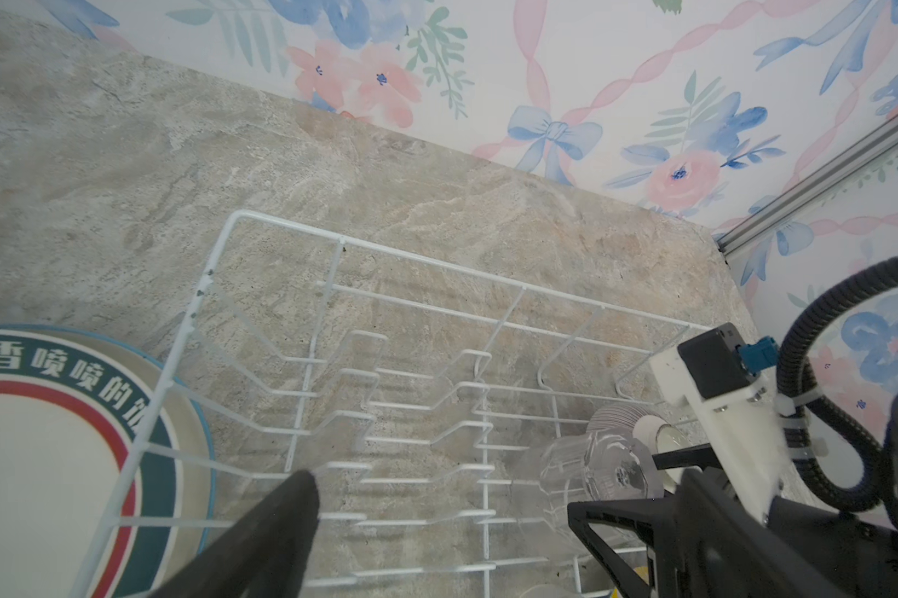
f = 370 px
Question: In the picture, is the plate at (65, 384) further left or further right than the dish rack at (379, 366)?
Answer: Left

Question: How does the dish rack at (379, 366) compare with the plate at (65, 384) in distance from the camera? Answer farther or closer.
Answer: Farther

